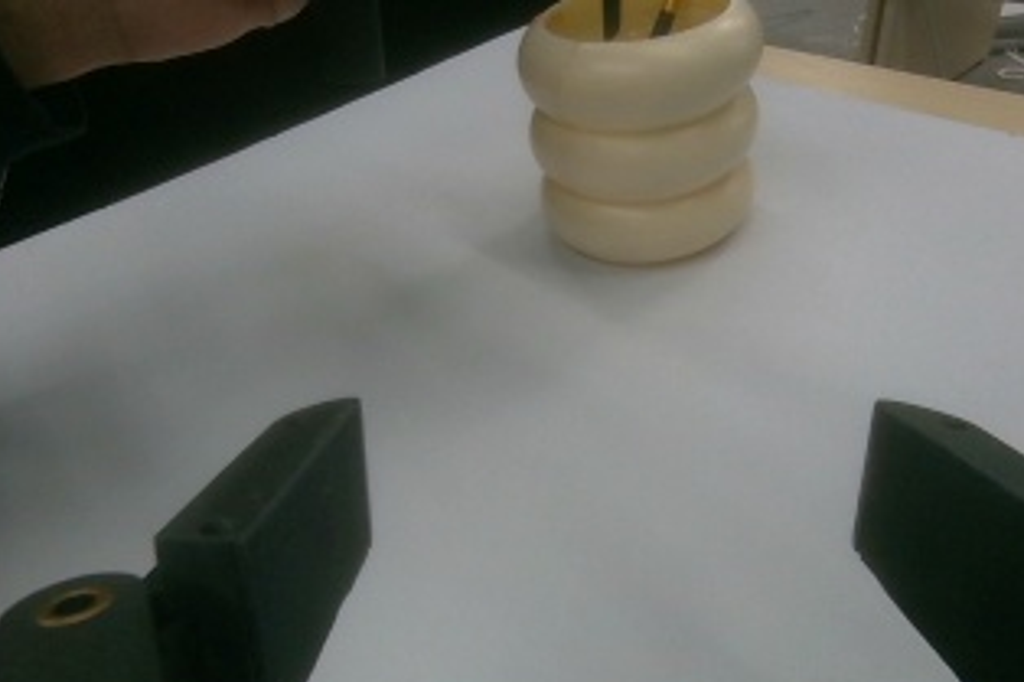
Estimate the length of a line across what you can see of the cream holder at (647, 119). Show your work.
True size ≈ 9.6 cm
Opposite edges: (533, 132), (754, 132)
Apparent size = 754 − 533 = 221 px
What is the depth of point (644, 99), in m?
0.272
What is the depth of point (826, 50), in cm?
206.7
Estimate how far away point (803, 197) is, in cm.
35.6
